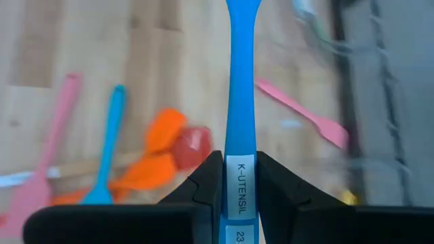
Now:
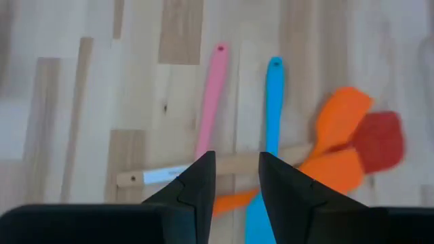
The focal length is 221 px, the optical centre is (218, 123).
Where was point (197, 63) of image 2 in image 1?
[49, 87]
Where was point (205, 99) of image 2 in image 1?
[54, 116]
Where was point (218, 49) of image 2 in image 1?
[71, 77]
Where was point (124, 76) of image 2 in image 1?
out of view
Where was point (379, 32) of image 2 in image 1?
[200, 71]
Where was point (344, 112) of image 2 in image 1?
[164, 126]
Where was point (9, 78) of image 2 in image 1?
out of view
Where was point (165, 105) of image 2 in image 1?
[15, 121]
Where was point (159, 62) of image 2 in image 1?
[11, 83]
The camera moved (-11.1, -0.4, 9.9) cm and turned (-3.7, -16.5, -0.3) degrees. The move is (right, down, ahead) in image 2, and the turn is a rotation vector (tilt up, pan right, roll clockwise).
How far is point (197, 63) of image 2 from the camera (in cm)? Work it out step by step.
Same point in image 1: (49, 87)
Lens distortion: small
Without the rotation = (49, 87) rotated by (3.7, 16.5, 0.3) degrees = (133, 78)
Parallax in x = 133 - 197 = -64 px
Pixels from centre = 133 - 218 = -85 px
Depth = (focal length · move right - pixels from centre · move ahead) / parallax = (221 · (-11.1) - (-85) · 9.9) / (-64) = (-2453.1 - (-841.5)) / (-64) = -1611.6 / (-64) = 25.2 cm
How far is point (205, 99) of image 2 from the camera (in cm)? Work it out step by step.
Same point in image 1: (54, 116)
Lens distortion: small
Without the rotation = (54, 116) rotated by (3.7, 16.5, 0.3) degrees = (137, 103)
Parallax in x = 137 - 205 = -68 px
Pixels from centre = 137 - 218 = -81 px
Depth = (focal length · move right - pixels from centre · move ahead) / parallax = (221 · (-11.1) - (-81) · 9.9) / (-68) = (-2453.1 - (-801.9)) / (-68) = -1651.2 / (-68) = 24.3 cm
